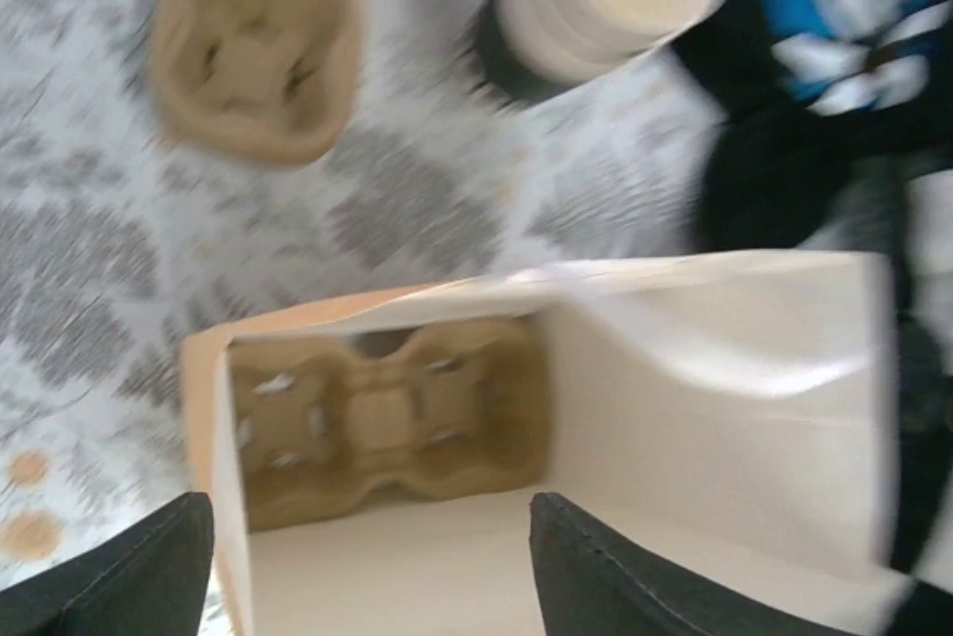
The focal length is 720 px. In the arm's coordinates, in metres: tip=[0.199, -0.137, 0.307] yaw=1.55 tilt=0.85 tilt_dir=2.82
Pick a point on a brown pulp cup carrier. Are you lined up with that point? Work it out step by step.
Brown pulp cup carrier: pixel (251, 62)
Going straight down, the gripper lands at: (223, 406)
Gap right in the picture ≈ 0.014 m
Gap up in the picture ≈ 0.195 m
Picture right, in the arm's axes = (cos(yaw), sin(yaw)) = (cos(1.55), sin(1.55)) = (0.021, 1.000)
Picture up, in the arm's axes = (-sin(yaw), cos(yaw)) = (-1.000, 0.021)
Move = gap right · picture right + gap up · picture up = 0.014 · (0.021, 1.000) + 0.195 · (-1.000, 0.021) = (-0.195, 0.018) m
New position = tip + move = (0.199, -0.137) + (-0.195, 0.018) = (0.004, -0.119) m
Distance to move = √((-0.195)² + 0.018²) = 0.196 m
Lined up (within 0.02 m)? 0.196 ≥ 0.02, so no
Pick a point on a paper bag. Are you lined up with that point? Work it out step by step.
Paper bag: pixel (723, 458)
Going straight down, the gripper lands at: (223, 406)
Gap right in the picture ≈ 0.186 m
Gap up in the picture ≈ -0.012 m
Picture right, in the arm's axes = (cos(yaw), sin(yaw)) = (cos(1.55), sin(1.55)) = (0.021, 1.000)
Picture up, in the arm's axes = (-sin(yaw), cos(yaw)) = (-1.000, 0.021)
Move = gap right · picture right + gap up · picture up = 0.186 · (0.021, 1.000) + (-0.012) · (-1.000, 0.021) = (0.016, 0.186) m
New position = tip + move = (0.199, -0.137) + (0.016, 0.186) = (0.215, 0.049) m
Distance to move = √(0.016² + 0.186²) = 0.187 m
Lined up (within 0.02 m)? 0.187 ≥ 0.02, so no
